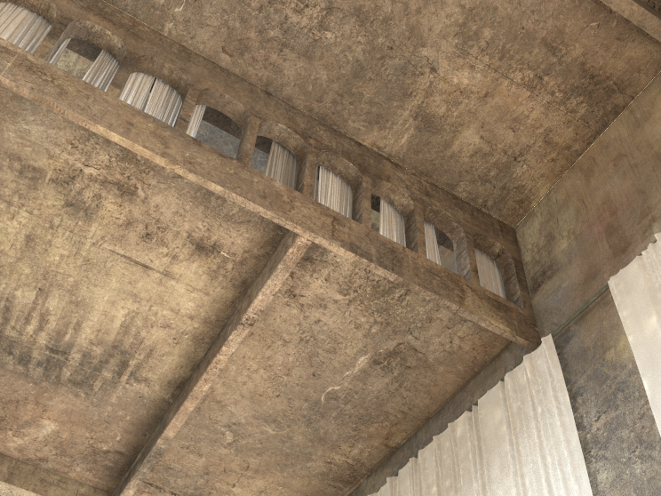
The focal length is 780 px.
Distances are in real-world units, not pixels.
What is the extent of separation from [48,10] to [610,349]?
8.01 metres

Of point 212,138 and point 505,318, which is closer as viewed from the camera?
point 505,318

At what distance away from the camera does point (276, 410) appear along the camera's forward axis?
39.9 ft

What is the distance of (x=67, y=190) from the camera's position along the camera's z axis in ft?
32.4

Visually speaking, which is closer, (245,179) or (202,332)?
(245,179)

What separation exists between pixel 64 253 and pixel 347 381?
4.51m

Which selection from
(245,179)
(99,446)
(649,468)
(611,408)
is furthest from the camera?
(99,446)

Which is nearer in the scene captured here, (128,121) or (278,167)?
(128,121)

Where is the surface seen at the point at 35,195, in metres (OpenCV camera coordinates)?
(-3.75, -0.67, 9.94)

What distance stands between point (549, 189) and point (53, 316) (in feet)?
25.0

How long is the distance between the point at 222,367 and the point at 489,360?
3853 mm

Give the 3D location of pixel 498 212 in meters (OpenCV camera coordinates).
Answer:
(2.60, -0.52, 12.51)

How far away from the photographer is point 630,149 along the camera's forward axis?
1088 centimetres

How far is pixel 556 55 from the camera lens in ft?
36.3

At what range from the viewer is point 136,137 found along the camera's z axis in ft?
29.3

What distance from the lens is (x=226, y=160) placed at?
377 inches

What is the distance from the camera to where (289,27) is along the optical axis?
35.8 feet

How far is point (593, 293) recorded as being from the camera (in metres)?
10.0

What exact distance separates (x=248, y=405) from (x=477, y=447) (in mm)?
3750

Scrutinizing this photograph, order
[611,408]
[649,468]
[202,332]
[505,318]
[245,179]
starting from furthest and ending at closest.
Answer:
[202,332] → [505,318] → [245,179] → [611,408] → [649,468]

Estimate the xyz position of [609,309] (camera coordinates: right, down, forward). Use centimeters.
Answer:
(335, 76, 959)

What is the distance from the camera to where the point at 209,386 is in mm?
11109

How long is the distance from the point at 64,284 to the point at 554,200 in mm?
7217
